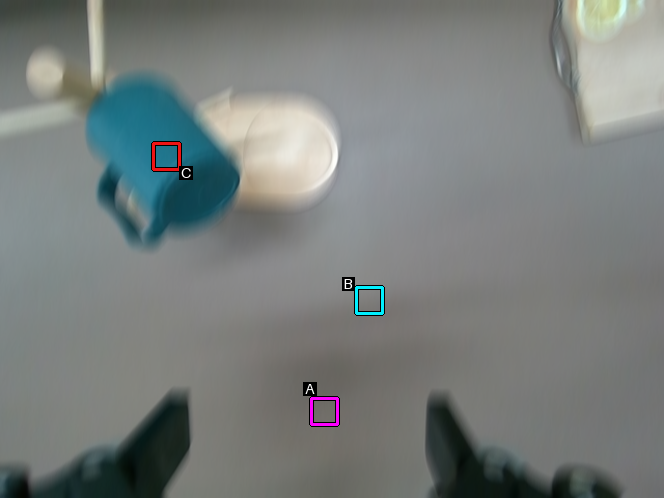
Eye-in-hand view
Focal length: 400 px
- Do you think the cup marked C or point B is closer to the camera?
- Looks like the cup marked C.
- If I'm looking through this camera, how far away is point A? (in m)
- Maybe 0.567 m.
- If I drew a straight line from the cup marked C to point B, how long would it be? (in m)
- About 0.349 m apart.
